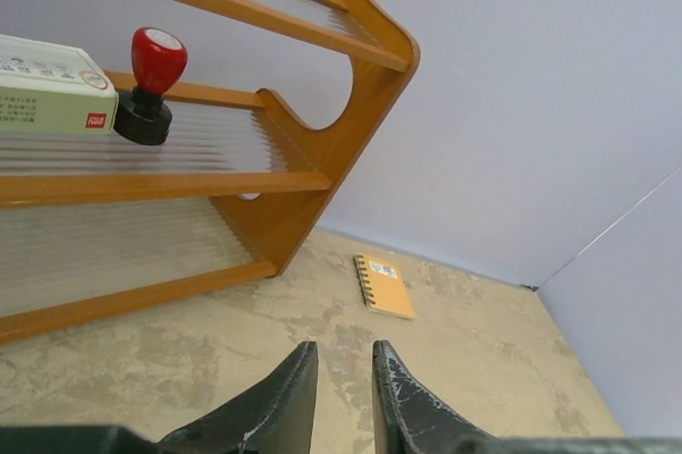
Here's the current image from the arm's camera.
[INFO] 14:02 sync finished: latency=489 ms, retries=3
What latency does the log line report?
The log line reports a latency of 489 ms.
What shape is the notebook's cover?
The notebook's cover is rectangular.
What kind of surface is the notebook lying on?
It is lying on a flat beige surface with a mottled look.
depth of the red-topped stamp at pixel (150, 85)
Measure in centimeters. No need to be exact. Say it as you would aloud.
thirty-two centimetres
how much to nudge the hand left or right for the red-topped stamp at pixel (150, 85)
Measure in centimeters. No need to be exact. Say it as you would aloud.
fifteen centimetres to the left
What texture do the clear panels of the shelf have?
Ridged, with parallel lines
